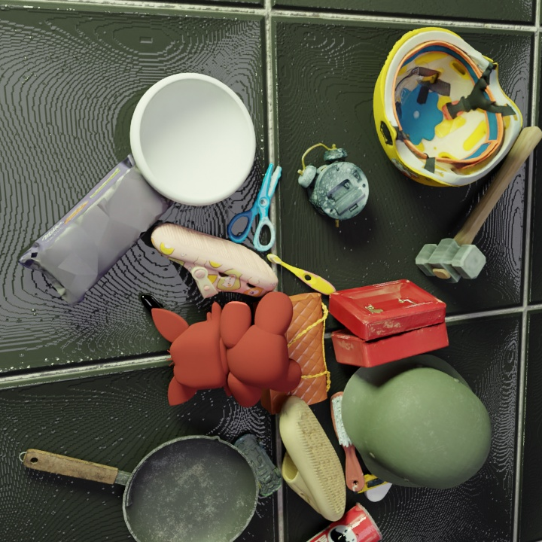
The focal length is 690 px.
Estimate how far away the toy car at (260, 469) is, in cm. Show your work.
Opposite edges: (244, 434), (273, 493)
Actual span across the view ≈ 10.5 cm
Apparent span = √((273 - 244)² + (493 - 434)²) = 66 px
Depth = focal length · actual span / apparent span = 690 · 10.5 / 66 = 109.8 cm
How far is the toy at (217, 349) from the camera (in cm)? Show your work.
Opposite edges: (167, 389), (301, 370)
Actual span across the view ≈ 19.5 cm
Apparent span = √((301 - 167)² + (389 - 370)²) = 135 px
Depth = focal length · actual span / apparent span = 690 · 19.5 / 135 = 99.7 cm
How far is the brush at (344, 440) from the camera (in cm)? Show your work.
Opposite edges: (335, 393), (357, 493)
Actual span across the view ≈ 17.0 cm
Apparent span = √((357 - 335)² + (493 - 393)²) = 102 px
Depth = focal length · actual span / apparent span = 690 · 17.0 / 102 = 115.0 cm
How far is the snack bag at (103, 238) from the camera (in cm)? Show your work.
Opposite edges: (145, 179), (47, 281)
Actual span across the view ≈ 19.1 cm
Apparent span = √((145 - 47)² + (281 - 179)²) = 141 px
Depth = focal length · actual span / apparent span = 690 · 19.1 / 141 = 93.5 cm
